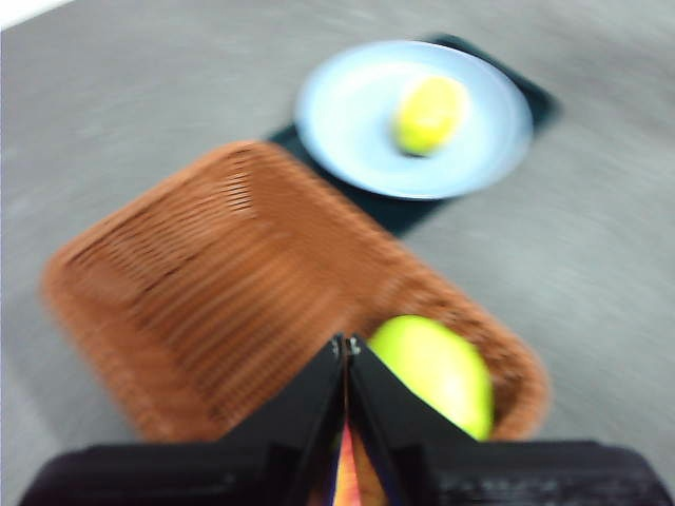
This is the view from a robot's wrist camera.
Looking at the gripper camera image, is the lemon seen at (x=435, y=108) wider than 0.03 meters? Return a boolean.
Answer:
true
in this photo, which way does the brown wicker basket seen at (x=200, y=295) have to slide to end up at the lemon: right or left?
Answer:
right
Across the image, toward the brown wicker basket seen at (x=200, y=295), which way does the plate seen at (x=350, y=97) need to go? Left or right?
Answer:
left
